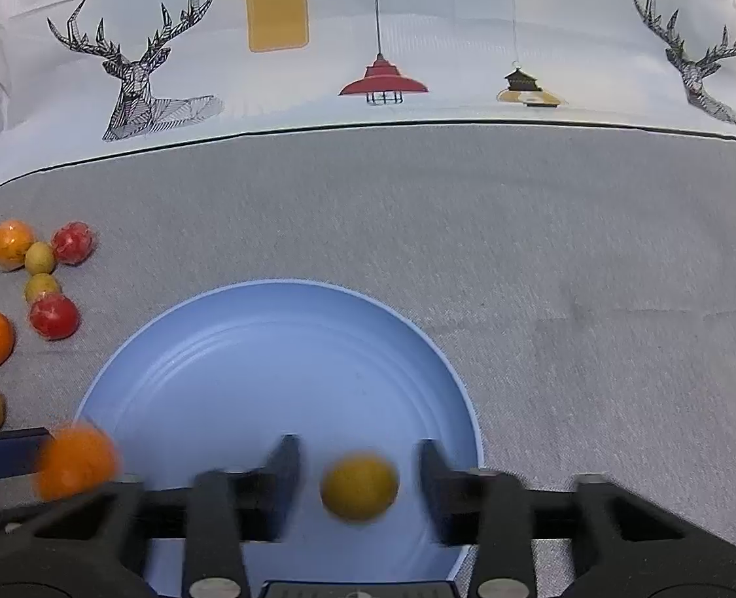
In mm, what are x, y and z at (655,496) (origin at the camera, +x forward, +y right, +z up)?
(200, 145, -96)

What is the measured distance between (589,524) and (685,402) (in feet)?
0.70

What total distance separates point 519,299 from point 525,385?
0.06 m

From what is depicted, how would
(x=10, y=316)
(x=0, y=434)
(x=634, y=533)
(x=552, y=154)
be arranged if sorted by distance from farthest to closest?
1. (x=552, y=154)
2. (x=10, y=316)
3. (x=0, y=434)
4. (x=634, y=533)

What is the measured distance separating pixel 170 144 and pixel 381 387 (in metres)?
0.30

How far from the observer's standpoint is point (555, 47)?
0.44m

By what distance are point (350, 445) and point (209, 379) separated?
0.09 metres

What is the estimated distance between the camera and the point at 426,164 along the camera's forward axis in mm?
360

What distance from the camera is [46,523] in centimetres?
6.2

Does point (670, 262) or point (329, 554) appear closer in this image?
point (329, 554)

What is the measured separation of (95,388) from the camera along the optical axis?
225mm

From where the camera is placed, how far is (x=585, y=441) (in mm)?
222

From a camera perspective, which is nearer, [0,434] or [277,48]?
[0,434]

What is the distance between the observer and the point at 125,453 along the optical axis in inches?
8.80

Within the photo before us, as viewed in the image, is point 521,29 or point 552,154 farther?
point 521,29

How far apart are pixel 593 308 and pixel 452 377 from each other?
0.11m

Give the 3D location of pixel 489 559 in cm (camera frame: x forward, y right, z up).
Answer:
(6.4, 1.8, -3.8)

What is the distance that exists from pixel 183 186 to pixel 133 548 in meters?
0.34

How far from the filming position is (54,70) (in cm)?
41.9

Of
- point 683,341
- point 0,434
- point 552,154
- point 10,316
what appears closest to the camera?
point 0,434

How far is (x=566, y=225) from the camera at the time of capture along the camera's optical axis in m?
0.32

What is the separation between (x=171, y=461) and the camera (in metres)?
0.22

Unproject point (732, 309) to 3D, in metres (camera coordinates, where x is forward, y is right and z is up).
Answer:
(0.267, 0.249, -0.002)
